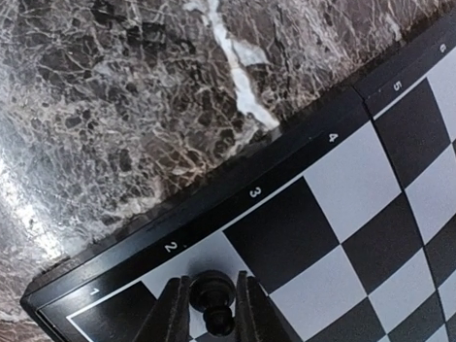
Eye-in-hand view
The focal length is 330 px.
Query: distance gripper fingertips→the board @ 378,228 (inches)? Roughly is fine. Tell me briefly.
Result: Around 3 in to the board @ 378,228.
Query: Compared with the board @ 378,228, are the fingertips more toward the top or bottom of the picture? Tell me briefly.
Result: The fingertips are nearer the bottom of the picture than the board @ 378,228.
